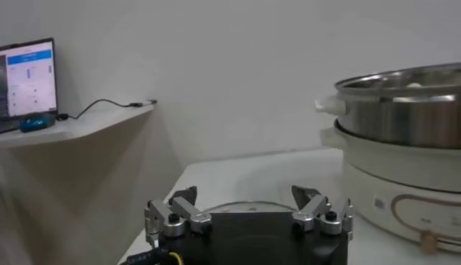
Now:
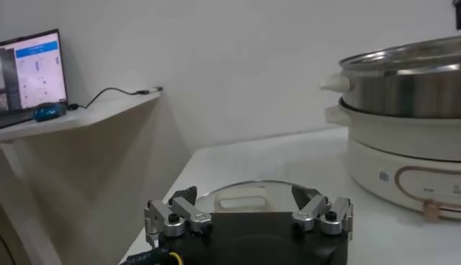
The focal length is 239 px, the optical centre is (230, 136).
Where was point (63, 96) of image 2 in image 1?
[54, 105]
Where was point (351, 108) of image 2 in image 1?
[346, 131]
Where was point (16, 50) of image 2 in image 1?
[8, 57]
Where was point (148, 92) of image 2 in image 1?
[142, 105]
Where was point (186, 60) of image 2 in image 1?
[182, 75]
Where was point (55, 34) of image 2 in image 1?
[50, 43]
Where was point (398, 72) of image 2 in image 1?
[393, 99]
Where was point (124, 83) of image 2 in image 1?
[117, 95]
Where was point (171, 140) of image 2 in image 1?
[163, 154]
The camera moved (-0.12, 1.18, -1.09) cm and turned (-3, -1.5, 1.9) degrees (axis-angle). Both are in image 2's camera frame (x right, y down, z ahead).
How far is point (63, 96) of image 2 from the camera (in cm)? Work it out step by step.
In image 1: (54, 105)
Lens distortion: small
With the camera's turn undone = (54, 105) rotated by (3, 1.5, -1.9) degrees = (61, 99)
Disparity in y = 99 - 96 = 3 px, too small to triangulate
Depth ≈ 73.9 cm
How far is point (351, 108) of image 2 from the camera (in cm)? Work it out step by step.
In image 1: (346, 131)
Lens distortion: small
With the camera's turn undone = (346, 131) rotated by (3, 1.5, -1.9) degrees = (354, 114)
Disparity in y = 114 - 108 = 6 px, too small to triangulate
Depth ≈ 37.9 cm
